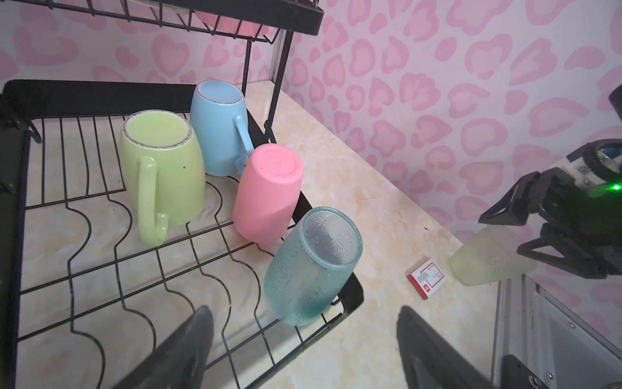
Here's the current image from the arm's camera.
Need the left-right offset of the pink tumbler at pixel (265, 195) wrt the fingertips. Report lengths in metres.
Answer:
0.040m left, approximately.
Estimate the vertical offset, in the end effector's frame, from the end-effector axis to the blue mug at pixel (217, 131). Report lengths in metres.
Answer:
For the arm to point straight at the blue mug at pixel (217, 131), its up/down shift in the gripper's own frame is 0.029m up.
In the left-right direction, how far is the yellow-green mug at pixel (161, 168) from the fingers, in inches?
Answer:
About 5.2in left.
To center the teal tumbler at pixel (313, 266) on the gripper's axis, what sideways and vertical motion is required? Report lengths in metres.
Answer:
To center the teal tumbler at pixel (313, 266) on the tool axis, the gripper moves 0.008m right and 0.039m down.
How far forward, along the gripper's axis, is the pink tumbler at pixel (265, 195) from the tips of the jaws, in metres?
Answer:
About 0.143m.
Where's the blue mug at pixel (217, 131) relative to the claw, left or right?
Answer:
Easy: left.
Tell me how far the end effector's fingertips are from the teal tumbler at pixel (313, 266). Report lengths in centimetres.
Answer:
The fingertips are 8.0cm from the teal tumbler at pixel (313, 266).
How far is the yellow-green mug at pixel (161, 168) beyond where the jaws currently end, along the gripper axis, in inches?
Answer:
Looks like 5.1in.
